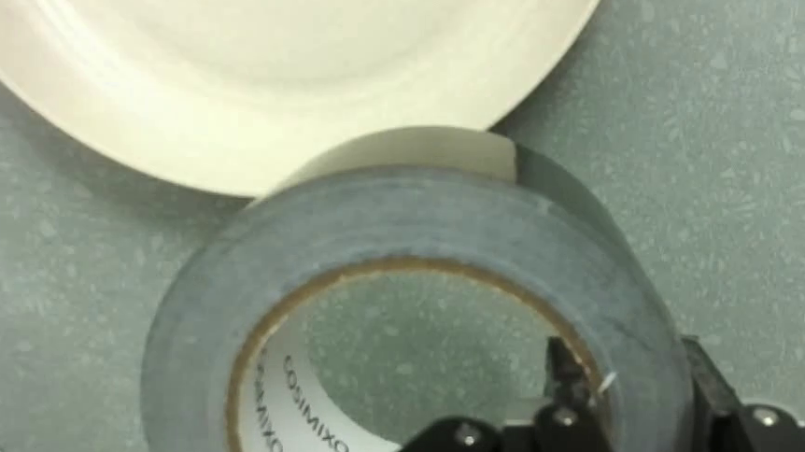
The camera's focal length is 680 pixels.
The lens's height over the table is 27 cm.
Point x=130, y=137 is 2 cm above the table.
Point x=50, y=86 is 2 cm above the table.
